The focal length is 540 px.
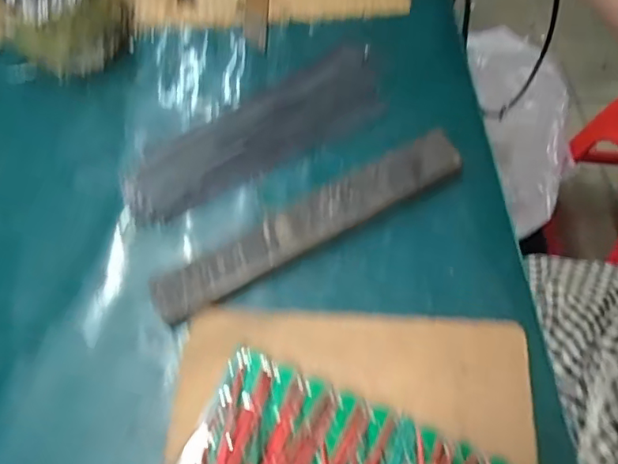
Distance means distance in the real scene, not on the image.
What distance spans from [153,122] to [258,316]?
0.161 m

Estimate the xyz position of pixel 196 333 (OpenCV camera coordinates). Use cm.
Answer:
(-6.5, 5.9, 31.3)

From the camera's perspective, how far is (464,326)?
315 millimetres

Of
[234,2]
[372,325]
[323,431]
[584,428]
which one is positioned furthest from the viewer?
[234,2]

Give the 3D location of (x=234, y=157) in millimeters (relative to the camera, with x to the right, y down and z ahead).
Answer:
(-50, -50, 361)

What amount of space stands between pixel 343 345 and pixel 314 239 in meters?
0.064

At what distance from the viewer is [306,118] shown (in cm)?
36.7

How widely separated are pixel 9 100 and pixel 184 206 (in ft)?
0.533

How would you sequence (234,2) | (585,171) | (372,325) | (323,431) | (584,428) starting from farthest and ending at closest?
(585,171) > (234,2) > (584,428) > (372,325) > (323,431)

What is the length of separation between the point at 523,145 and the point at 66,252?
588 millimetres

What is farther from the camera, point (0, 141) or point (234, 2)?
point (234, 2)

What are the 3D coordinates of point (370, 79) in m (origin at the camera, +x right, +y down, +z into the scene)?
(0.044, -0.109, 0.383)

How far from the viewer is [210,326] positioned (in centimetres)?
31.4

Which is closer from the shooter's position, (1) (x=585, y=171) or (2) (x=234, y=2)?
(2) (x=234, y=2)

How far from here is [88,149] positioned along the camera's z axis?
0.369 m

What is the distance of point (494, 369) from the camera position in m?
0.306

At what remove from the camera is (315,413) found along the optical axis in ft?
0.946

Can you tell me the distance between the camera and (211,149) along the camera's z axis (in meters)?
0.366

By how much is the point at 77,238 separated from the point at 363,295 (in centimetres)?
18.2

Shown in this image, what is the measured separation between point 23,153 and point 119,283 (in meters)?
0.121

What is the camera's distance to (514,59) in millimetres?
698

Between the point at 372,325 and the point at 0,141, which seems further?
the point at 0,141

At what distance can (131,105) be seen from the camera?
1.266 feet
